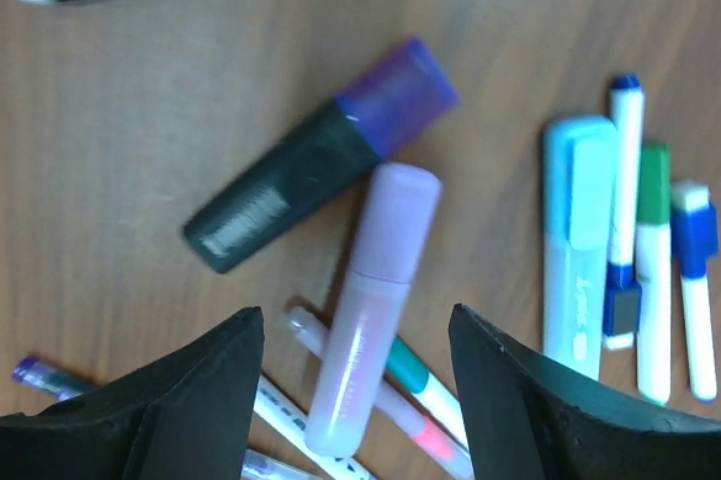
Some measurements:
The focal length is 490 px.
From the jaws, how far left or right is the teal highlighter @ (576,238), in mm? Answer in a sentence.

Seen from the wrist camera, the teal highlighter @ (576,238) is offset from the fingertips by 80 mm to the right.

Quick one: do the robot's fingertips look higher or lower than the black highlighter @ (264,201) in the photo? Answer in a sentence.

The robot's fingertips are lower in the photo.

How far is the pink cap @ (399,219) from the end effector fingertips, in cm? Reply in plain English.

Straight-line range from the fingertips to the pink cap @ (399,219): 3.8 cm.

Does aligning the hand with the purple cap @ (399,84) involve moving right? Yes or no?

Yes

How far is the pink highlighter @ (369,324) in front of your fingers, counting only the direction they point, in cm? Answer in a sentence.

Moving straight along its axis, the tool tip reaches the level of the pink highlighter @ (369,324) after 1.3 cm.

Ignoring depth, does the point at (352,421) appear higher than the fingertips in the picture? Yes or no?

No.

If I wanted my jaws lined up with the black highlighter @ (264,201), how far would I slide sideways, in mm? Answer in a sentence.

For the fingers to line up with the black highlighter @ (264,201), the hand should shift 31 mm to the left.

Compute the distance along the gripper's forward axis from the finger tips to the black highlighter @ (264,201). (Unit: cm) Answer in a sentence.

The along-axis distance from the fingertips to the black highlighter @ (264,201) works out to 3.8 cm.

